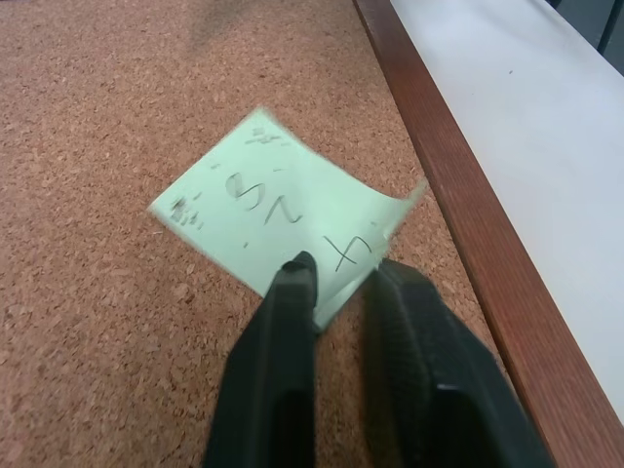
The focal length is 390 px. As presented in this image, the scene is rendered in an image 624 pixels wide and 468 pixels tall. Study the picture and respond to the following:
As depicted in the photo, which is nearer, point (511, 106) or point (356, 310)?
point (356, 310)

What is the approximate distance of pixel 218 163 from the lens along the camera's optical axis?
0.428 feet

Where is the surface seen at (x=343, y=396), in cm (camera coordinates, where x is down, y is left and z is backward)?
(3.7, -0.7, -8.8)

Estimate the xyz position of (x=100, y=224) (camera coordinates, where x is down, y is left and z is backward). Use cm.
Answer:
(-0.4, 6.5, -11.6)

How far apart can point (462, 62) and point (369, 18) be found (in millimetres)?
51

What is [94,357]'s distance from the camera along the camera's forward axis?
0.093 metres

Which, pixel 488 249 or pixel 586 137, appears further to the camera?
pixel 586 137

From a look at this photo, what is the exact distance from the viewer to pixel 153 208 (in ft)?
0.393

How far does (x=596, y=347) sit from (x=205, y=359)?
0.106 m

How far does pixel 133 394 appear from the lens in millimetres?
88

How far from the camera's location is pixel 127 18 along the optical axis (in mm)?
193

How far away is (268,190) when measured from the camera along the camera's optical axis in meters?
0.123

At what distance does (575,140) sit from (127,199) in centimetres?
17.3

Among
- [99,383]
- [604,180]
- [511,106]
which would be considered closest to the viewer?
[99,383]

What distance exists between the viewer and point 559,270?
0.391 feet

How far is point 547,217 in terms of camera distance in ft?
0.430

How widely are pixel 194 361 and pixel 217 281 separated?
0.073ft

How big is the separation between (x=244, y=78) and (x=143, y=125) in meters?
0.046

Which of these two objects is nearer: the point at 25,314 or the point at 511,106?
the point at 25,314

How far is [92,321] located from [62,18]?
0.592 feet

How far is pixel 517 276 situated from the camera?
0.104 metres

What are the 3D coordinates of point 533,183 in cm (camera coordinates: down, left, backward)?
(-2.0, -8.2, -14.0)

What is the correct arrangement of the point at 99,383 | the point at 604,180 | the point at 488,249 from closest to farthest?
the point at 99,383, the point at 488,249, the point at 604,180
